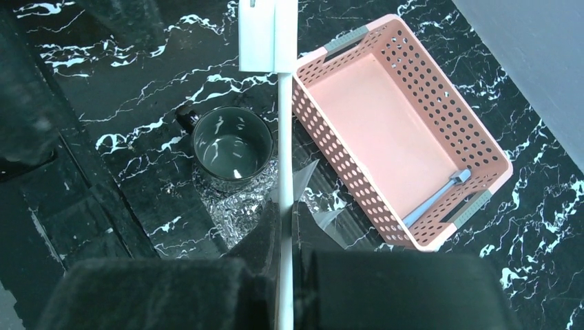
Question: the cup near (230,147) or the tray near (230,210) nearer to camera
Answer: The tray.

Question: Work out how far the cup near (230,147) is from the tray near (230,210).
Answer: Approx. 12.5 centimeters.

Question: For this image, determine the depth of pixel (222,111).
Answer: Approx. 34.3 centimeters.

